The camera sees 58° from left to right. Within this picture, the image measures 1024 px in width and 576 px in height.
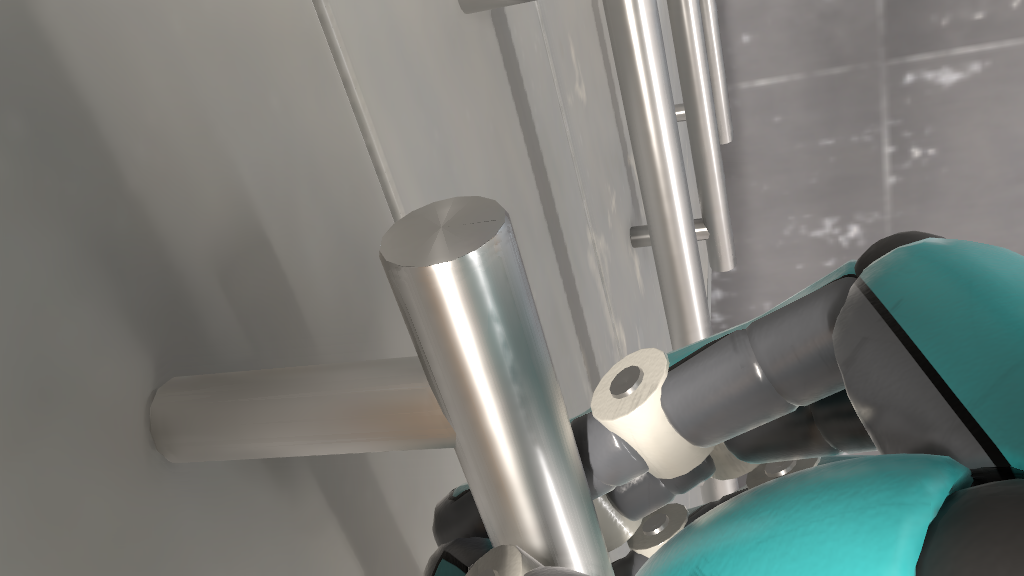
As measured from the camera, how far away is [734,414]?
0.307 ft

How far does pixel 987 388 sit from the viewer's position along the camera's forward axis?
62mm

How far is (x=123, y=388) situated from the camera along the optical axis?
0.096 m

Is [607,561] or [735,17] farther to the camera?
[735,17]

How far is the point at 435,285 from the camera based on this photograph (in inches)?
3.08

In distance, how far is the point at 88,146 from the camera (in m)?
0.095

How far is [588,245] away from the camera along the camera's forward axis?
326 mm

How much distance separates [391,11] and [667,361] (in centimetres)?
10.5

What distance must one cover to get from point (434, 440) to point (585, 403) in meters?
0.209

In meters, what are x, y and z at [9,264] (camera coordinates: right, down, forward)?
(-0.045, -0.002, 0.084)

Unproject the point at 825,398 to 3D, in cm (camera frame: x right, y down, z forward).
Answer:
(3.4, 1.2, 10.0)

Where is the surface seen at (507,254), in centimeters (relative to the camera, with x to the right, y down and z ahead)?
(0.0, -0.3, 8.0)

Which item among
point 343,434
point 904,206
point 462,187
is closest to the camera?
point 343,434

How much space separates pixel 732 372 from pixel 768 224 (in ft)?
3.023

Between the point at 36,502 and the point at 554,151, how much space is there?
0.224 meters

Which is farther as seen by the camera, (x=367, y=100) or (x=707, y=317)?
(x=707, y=317)

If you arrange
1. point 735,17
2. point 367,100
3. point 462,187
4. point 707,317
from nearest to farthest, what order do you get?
point 367,100, point 462,187, point 707,317, point 735,17

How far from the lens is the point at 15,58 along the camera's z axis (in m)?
0.087

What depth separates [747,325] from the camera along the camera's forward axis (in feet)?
0.315

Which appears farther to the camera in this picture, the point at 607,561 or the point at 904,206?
the point at 904,206

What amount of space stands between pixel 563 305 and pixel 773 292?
79.1cm

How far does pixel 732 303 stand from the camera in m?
1.043

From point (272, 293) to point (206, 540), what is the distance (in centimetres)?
3.4
